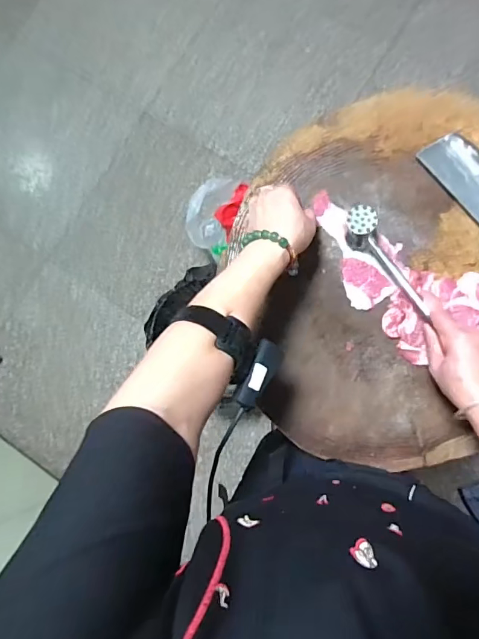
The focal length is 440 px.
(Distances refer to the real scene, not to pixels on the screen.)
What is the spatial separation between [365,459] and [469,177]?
0.384 metres

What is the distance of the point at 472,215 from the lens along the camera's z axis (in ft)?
1.781

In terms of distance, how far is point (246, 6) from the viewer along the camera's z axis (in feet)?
4.885

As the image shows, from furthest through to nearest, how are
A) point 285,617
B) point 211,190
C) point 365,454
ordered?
point 211,190
point 365,454
point 285,617

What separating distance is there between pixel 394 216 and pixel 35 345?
1.259 m

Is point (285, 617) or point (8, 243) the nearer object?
point (285, 617)

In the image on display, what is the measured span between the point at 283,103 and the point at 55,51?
79.8 centimetres

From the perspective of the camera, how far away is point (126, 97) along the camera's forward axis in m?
1.510

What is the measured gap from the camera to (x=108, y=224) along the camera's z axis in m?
1.479

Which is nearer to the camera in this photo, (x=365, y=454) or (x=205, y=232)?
(x=365, y=454)

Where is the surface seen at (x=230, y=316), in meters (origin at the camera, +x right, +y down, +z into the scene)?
(-0.007, -0.002, 0.399)

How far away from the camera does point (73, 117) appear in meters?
1.542

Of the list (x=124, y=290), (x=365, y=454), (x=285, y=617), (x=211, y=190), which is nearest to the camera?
(x=285, y=617)

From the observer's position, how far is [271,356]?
43.1 centimetres

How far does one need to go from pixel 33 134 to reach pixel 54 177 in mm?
173

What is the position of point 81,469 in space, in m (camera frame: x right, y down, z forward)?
(-0.103, 0.099, 0.294)

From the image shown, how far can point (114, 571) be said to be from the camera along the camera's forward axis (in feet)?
0.888

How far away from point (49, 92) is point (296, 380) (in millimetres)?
1481

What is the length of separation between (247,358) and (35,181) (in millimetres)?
1395

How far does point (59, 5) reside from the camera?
155.4 cm

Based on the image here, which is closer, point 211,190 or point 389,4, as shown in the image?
point 211,190

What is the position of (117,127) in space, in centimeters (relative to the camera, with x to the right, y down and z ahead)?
(-40.3, -64.0, 151.7)

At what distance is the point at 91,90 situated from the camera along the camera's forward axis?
60.55 inches
